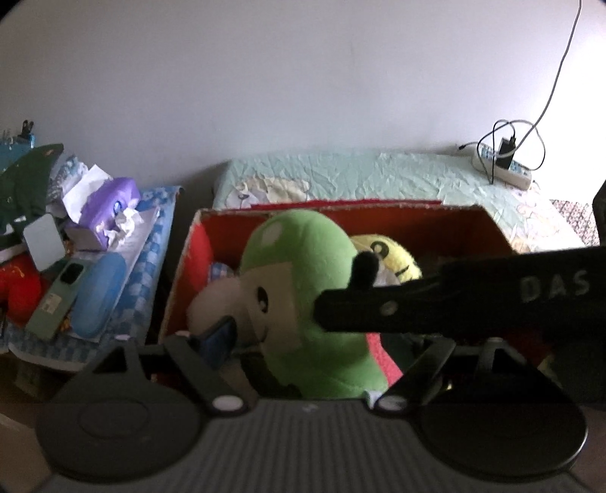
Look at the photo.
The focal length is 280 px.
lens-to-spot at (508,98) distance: 51.7 cm.
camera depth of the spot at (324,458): 4.4 cm.
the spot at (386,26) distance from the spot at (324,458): 63.4 cm.
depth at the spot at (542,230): 43.1 cm.
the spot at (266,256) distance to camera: 13.5 cm.
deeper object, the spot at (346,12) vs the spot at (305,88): The spot at (305,88).
